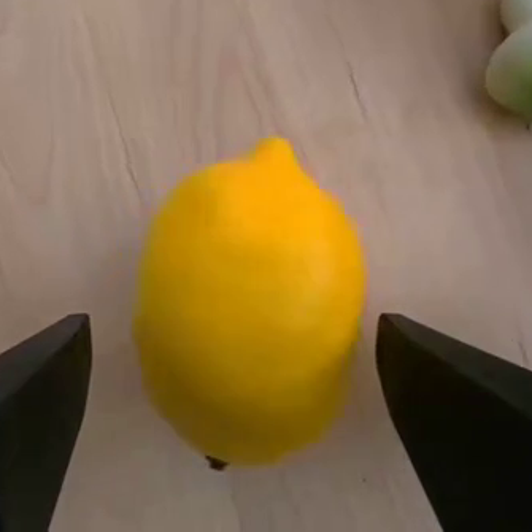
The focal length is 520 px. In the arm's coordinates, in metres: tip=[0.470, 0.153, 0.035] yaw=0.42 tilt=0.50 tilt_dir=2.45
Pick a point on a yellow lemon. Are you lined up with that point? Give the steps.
Yellow lemon: at (250, 300)
Spot straight below the gripper: (240, 335)
Error right in the picture ≈ 0.004 m
Error up in the picture ≈ 0.008 m
Picture right, in the arm's axes = (cos(yaw), sin(yaw)) = (cos(0.42), sin(0.42)) = (0.913, 0.408)
Picture up, in the arm's axes = (-sin(yaw), cos(yaw)) = (-0.408, 0.913)
Move = error right × picture right + error up × picture up = 0.004 × (0.913, 0.408) + 0.008 × (-0.408, 0.913) = (0.000, 0.009) m
Goal = tip + move = (0.470, 0.153) + (0.000, 0.009) = (0.470, 0.162) m
Length of the move = √(0.000² + 0.009²) = 0.009 m
Lined up (within 0.02 m)? 0.009 < 0.02, so yes
